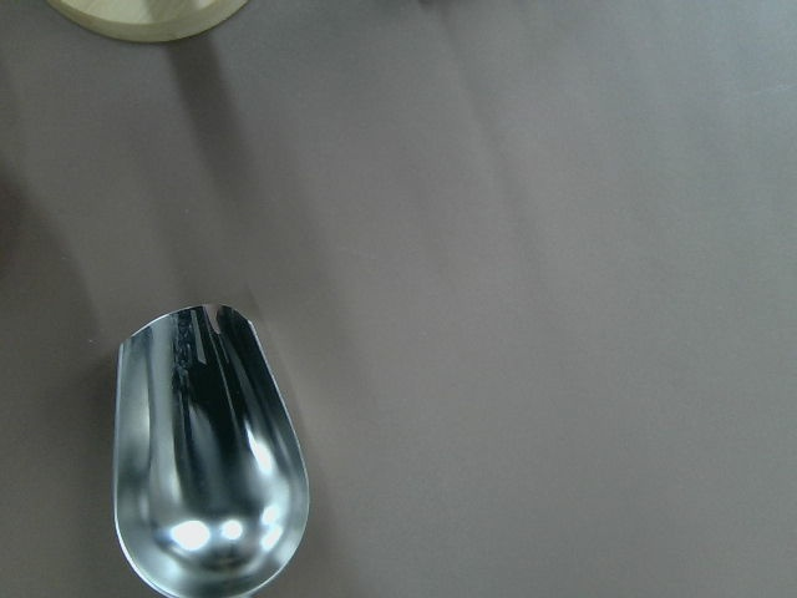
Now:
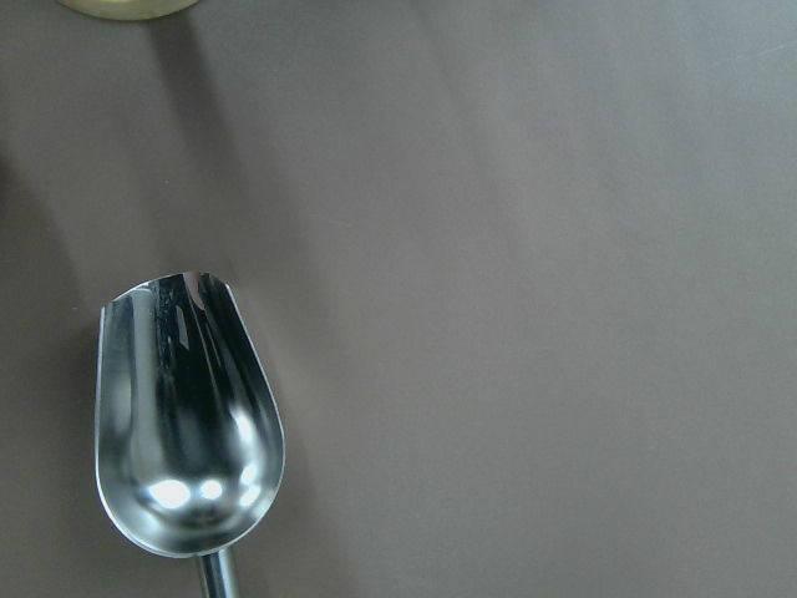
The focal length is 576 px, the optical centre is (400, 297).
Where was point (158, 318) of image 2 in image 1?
[177, 352]
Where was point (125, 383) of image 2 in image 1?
[143, 420]
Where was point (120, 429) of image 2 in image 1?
[138, 469]
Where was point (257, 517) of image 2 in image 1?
[281, 562]
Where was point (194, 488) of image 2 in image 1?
[214, 528]
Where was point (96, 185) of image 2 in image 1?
[113, 212]
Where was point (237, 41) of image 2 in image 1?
[260, 65]
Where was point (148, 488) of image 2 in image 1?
[168, 530]
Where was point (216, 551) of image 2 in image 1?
[238, 596]
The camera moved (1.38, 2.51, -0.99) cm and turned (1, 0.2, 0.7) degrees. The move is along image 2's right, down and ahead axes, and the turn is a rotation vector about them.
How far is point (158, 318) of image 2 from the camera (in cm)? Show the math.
Match in image 1: (177, 352)
Lens distortion: small
With the camera's turn undone = (177, 352) rotated by (-1, -0.2, -0.7) degrees = (175, 365)
Shift in y = 365 - 318 = 47 px
Pixels from centre = 365 - 297 = 68 px
Depth = (focal length · move down - pixels from centre · move ahead) / shift = (576 · 2.51 - 68 · (-0.99)) / 47 = (1445.76 - (-67.32)) / 47 = 1513.08 / 47 = 32.2 cm
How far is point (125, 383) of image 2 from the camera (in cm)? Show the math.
Match in image 1: (143, 420)
Lens distortion: small
With the camera's turn undone = (143, 420) rotated by (-1, -0.2, -0.7) degrees = (141, 434)
Shift in y = 434 - 383 = 51 px
Pixels from centre = 434 - 297 = 137 px
Depth = (focal length · move down - pixels from centre · move ahead) / shift = (576 · 2.51 - 137 · (-0.99)) / 51 = (1445.76 - (-135.63)) / 51 = 1581.39 / 51 = 31.0 cm
